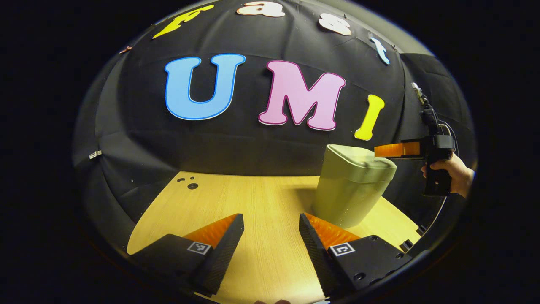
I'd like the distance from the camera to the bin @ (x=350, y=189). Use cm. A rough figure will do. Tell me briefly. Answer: Maybe 28 cm.
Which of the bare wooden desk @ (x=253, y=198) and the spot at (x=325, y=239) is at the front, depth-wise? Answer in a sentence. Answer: The spot at (x=325, y=239) is nearer.
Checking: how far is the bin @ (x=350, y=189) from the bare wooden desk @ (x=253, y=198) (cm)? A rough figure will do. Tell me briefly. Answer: Somewhere around 36 cm.
